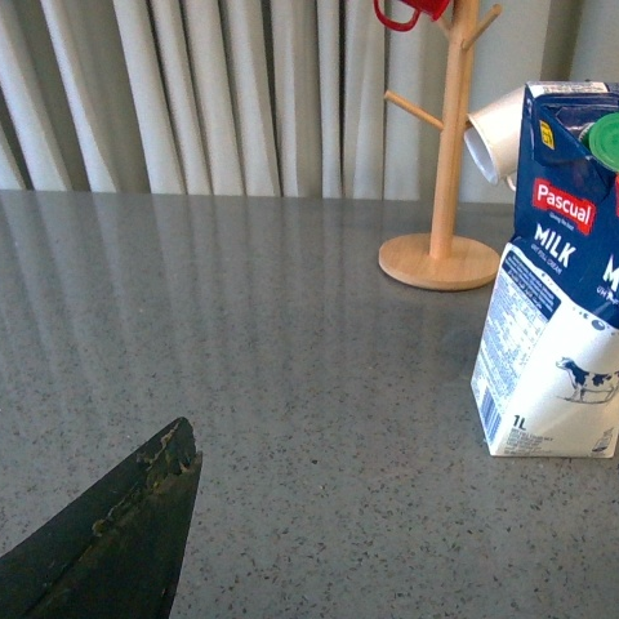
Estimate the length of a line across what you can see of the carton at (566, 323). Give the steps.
True size ≈ 19.9 cm
Opposite edges: (543, 454), (611, 84)
Apparent size = √((611 - 543)² + (454 - 84)²) = 376 px
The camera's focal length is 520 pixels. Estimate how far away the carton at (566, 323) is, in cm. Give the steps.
Distance = focal length × true size / apparent size = 520 × 19.9 / 376 = 27.5 cm
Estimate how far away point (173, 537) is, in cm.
8.8
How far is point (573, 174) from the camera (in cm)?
23.9
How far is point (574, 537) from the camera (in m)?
0.258
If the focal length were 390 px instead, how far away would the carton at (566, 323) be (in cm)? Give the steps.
Distance = focal length × true size / apparent size = 390 × 19.9 / 376 = 20.6 cm
